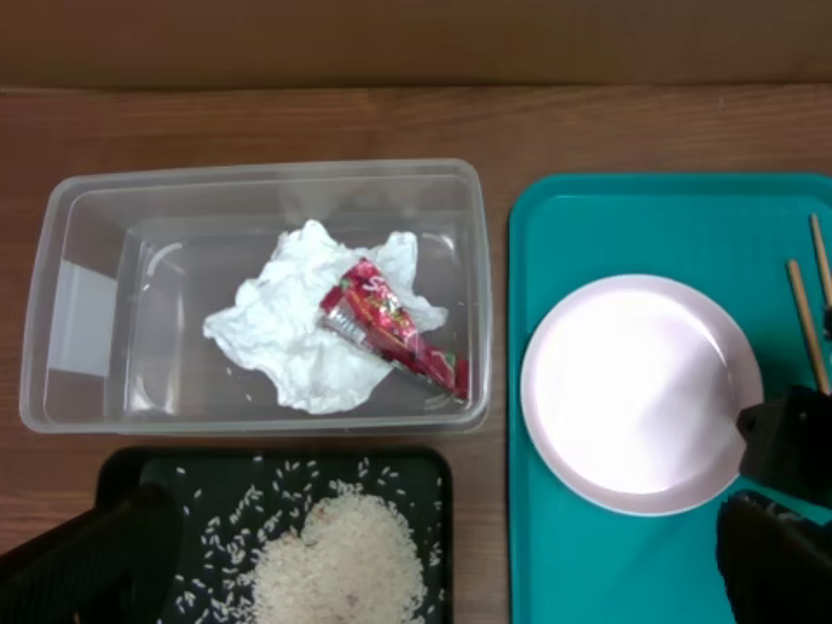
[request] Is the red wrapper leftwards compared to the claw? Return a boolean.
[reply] true
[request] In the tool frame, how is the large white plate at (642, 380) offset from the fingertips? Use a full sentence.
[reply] In the end effector's frame, the offset from the fingertips to the large white plate at (642, 380) is 0.154 m right, 0.179 m down and 0.317 m forward.
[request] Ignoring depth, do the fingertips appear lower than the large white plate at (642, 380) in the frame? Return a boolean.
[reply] True.
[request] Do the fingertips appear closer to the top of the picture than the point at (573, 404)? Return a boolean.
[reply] False.
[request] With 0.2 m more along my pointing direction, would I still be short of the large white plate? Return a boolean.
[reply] true
